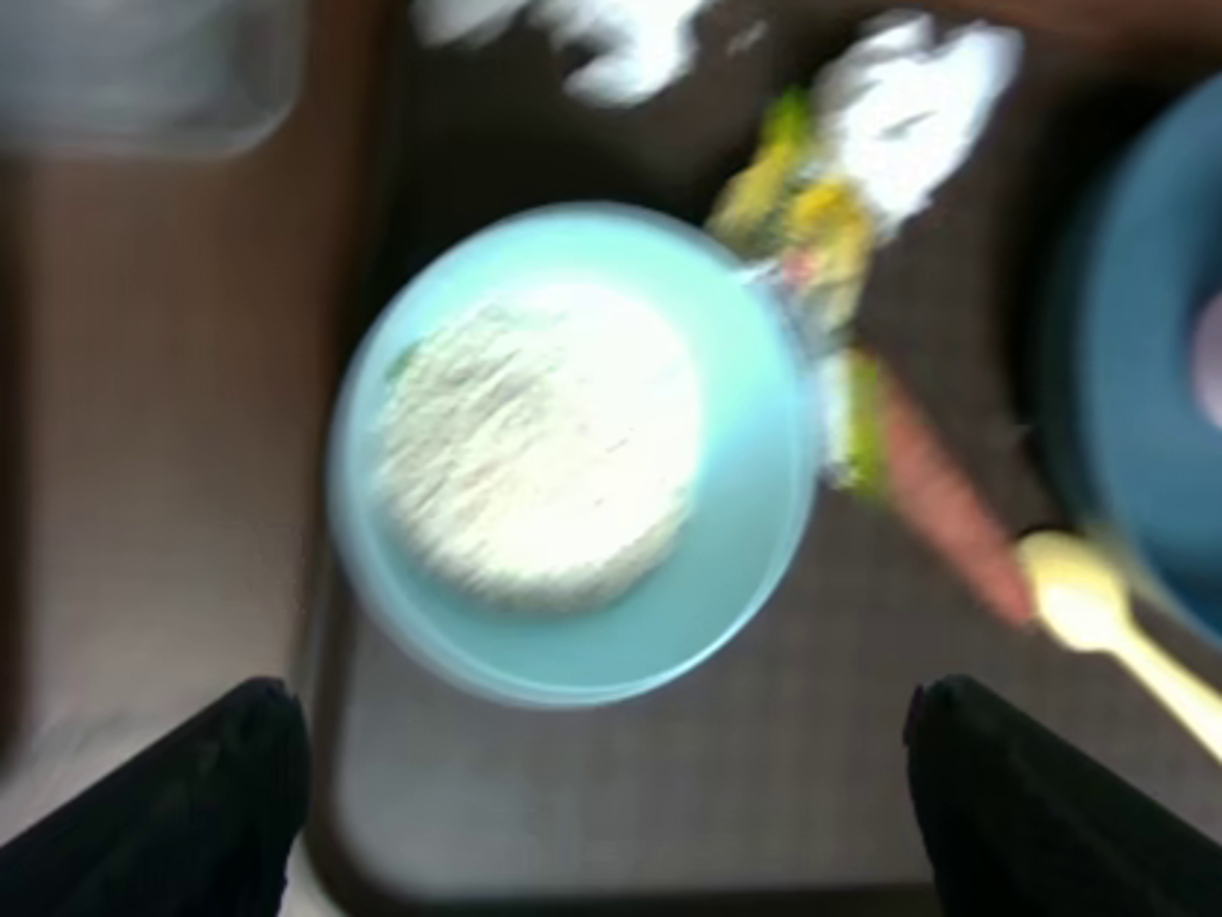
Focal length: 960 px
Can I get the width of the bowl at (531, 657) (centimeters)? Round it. Probably around 12cm.
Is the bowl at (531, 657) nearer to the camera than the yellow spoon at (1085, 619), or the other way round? The bowl is the nearer one.
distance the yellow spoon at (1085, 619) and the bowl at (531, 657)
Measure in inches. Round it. roughly 8in
